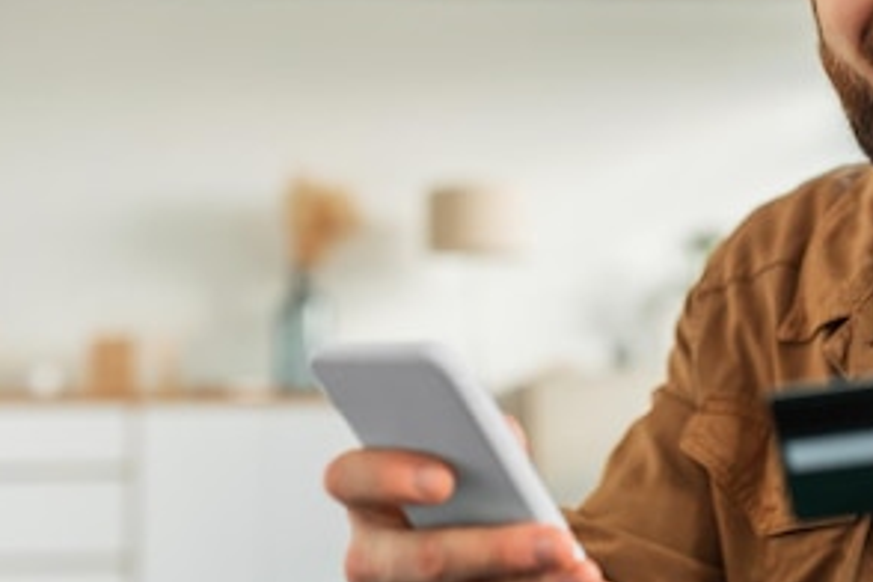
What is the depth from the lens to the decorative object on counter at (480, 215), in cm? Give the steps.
Edge pixels: (427, 220), (519, 220)
Physical size across the line of sight ≈ 36.3 cm
Apparent size = 519 - 427 = 92 px
Focal length ≈ 1690 px
Depth = focal length * physical size / apparent size = 1690 * 36.3 / 92 = 666.8 cm
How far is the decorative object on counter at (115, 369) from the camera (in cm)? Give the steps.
Edge pixels: (112, 334), (112, 396)
Physical size across the line of sight ≈ 24.8 cm
Apparent size = 396 - 334 = 62 px
Depth = focal length * physical size / apparent size = 1690 * 24.8 / 62 = 676.0 cm
